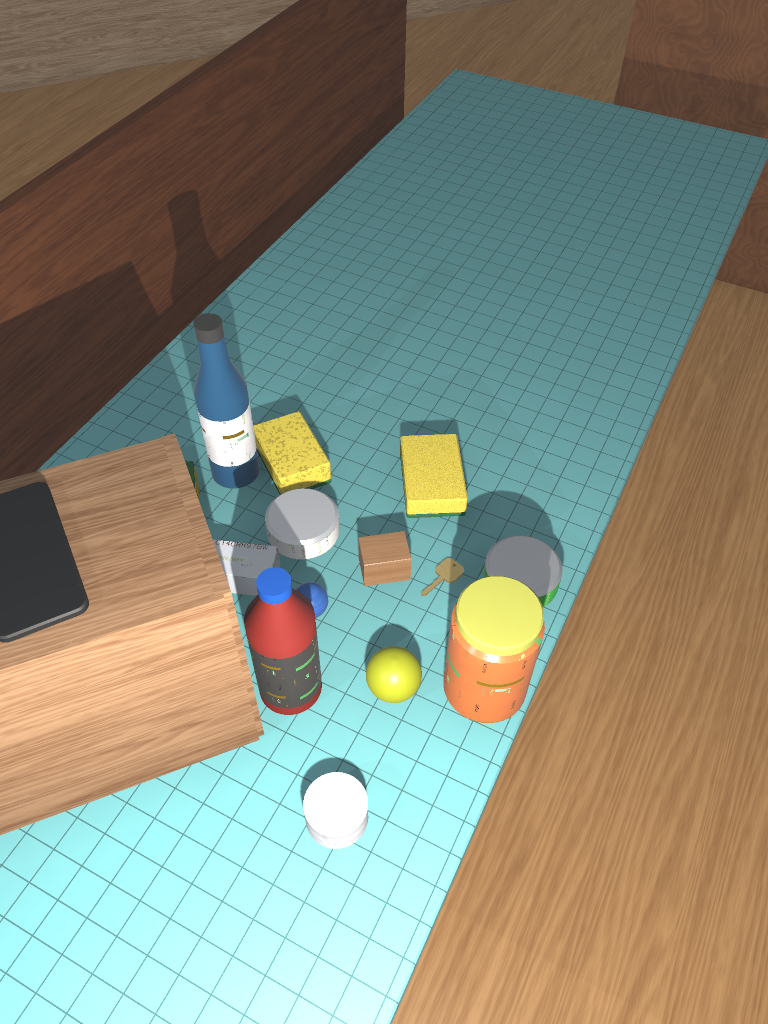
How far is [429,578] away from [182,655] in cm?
35.8

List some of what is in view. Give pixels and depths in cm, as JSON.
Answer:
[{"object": "sponge", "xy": [292, 453], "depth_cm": 103.4}, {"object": "jar", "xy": [492, 648], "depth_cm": 74.1}]

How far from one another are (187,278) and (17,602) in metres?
0.91

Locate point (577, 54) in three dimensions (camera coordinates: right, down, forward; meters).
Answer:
(0.810, -1.916, 3.546)

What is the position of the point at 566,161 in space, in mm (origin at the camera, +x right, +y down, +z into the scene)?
(336, -645, 1558)

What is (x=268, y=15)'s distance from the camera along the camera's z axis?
3.50 metres

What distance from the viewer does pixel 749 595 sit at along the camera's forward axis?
182.2cm

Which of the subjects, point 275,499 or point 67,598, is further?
point 275,499

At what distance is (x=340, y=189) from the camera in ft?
4.89

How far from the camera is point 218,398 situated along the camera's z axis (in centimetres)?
93.5

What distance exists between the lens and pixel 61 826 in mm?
782

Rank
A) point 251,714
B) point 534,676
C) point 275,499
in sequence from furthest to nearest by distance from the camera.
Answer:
point 275,499 > point 534,676 > point 251,714

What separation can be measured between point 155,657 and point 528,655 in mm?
322

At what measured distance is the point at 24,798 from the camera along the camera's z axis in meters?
0.74

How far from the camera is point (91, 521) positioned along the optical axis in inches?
27.12

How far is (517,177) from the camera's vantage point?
152.1 cm

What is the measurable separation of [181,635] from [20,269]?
66.5 cm

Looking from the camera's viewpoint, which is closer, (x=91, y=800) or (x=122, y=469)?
(x=122, y=469)
